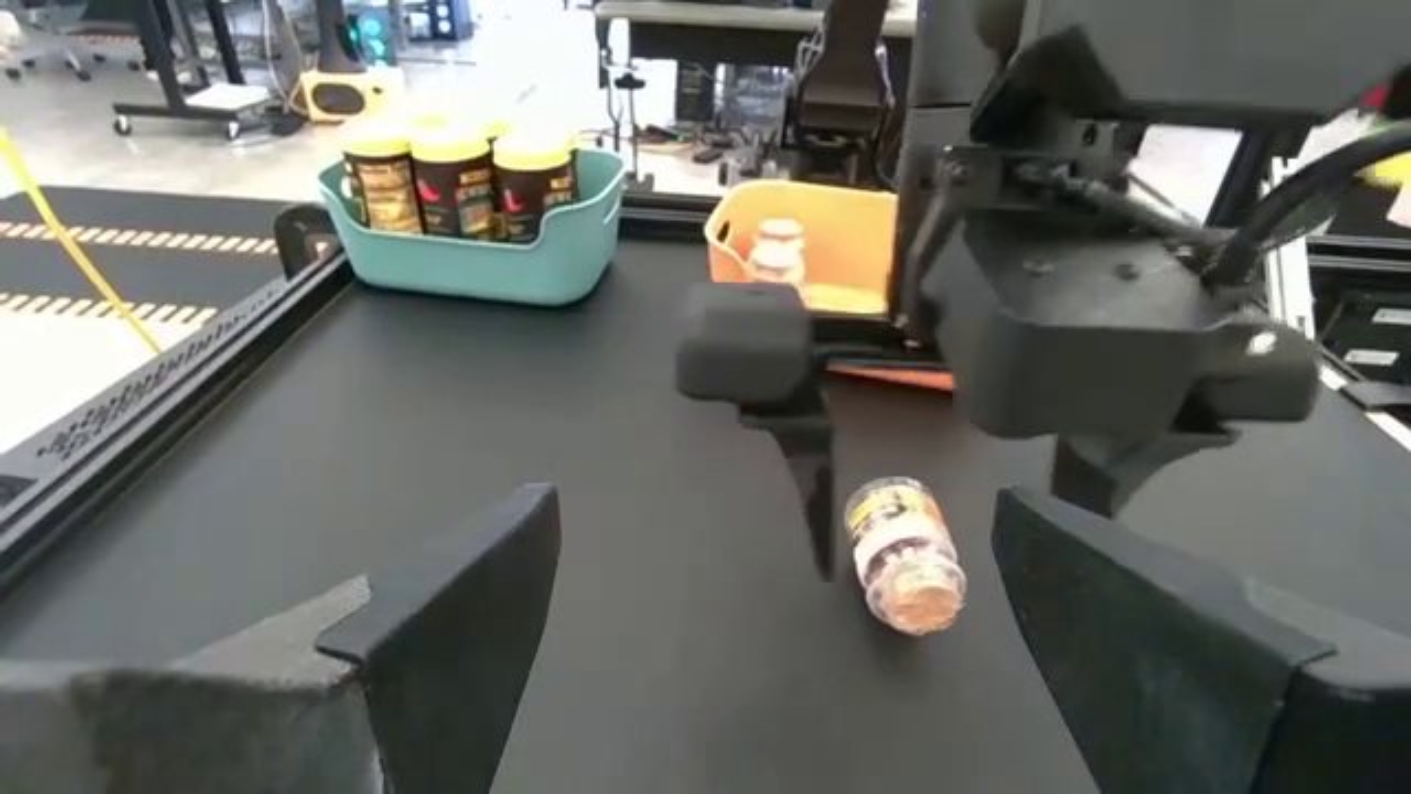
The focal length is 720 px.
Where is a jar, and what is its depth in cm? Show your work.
Pixel: (905, 559)
Edges: (879, 480), (930, 633)
Span in the image = sqrt((930 - 879)^2 + (633 - 480)^2) = 161 px
Actual span: about 6.5 cm
Distance from the camera = focal length * actual span / span in the image = 720 * 6.5 / 161 = 29.1 cm
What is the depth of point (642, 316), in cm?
52.2
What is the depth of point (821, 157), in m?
0.612
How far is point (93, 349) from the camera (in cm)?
194.5
